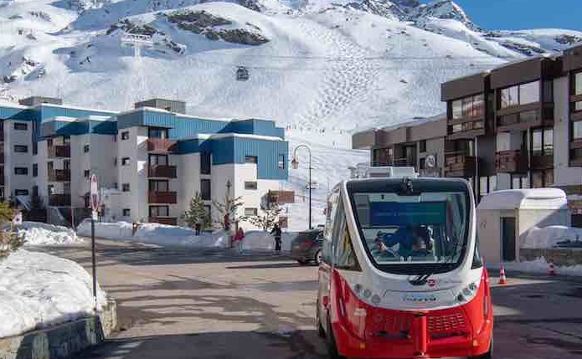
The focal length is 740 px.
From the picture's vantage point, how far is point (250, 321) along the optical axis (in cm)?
1476

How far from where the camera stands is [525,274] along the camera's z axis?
25.7m

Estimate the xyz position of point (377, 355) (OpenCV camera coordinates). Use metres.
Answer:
(1.02, 2.08, 8.92)

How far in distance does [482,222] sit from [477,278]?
70.3 feet

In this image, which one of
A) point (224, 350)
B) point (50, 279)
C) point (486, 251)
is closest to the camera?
point (224, 350)

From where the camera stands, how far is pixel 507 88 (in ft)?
170

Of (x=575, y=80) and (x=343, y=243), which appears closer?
(x=343, y=243)

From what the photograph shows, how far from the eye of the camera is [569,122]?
46.9 meters

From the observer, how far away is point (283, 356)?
10.7m

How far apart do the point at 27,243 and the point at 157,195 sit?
67.6ft

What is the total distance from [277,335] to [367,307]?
13.5 feet

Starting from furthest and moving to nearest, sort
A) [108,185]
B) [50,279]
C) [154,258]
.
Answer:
[108,185] > [154,258] > [50,279]

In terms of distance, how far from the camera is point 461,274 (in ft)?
29.7

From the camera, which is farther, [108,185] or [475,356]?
[108,185]

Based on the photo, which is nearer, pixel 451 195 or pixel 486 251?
pixel 451 195

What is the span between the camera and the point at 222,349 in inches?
454

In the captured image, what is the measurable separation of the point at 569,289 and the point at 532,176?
1265 inches

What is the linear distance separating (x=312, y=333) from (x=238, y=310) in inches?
167

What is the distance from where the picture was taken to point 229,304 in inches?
711

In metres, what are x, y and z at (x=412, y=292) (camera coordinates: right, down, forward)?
(1.44, 1.34, 8.90)

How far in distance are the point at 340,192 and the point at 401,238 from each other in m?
1.30

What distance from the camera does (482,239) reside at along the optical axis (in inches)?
1174

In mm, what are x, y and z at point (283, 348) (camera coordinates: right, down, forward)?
(-116, 2564, 11397)
